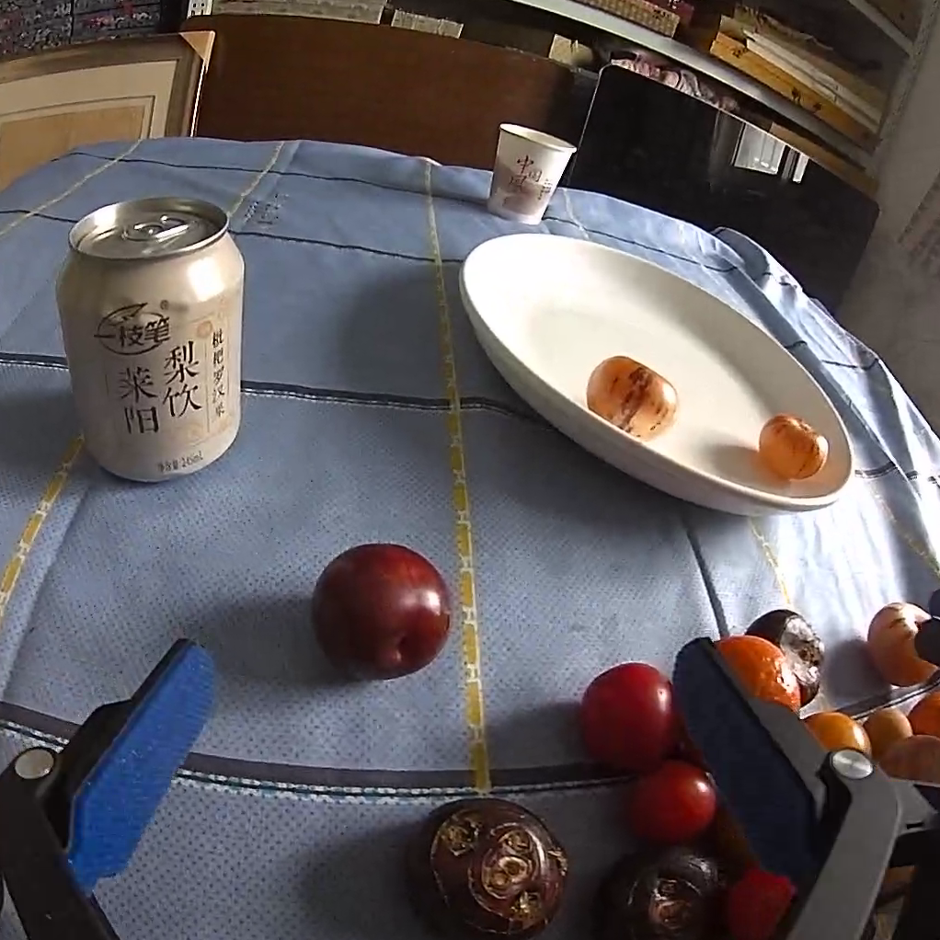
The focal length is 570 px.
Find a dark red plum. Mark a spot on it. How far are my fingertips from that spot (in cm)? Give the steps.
Where the fingertips would meet: at (441, 636), depth: about 13.1 cm
Dark red plum: at (383, 610), depth: about 14.5 cm
Forward = object depth - fingertip depth = 14.5 - 13.1 = 1.4 cm
Right of the fingertips: about -1.5 cm
Down from the fingertips: about -0.3 cm
Total distance = sqrt(forward^2 + right^2 + down^2) = sqrt(1.4^2 + (-1.5)^2 + (-0.3)^2) = 2.1 cm
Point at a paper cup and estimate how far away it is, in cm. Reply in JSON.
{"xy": [530, 173], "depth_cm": 44.4}
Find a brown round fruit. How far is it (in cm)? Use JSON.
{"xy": [488, 872], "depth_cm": 11.0}
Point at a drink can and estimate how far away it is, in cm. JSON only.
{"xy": [150, 343], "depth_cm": 14.7}
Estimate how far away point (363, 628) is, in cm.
14.4
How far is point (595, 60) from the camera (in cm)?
109.2
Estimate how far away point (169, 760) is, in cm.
8.4
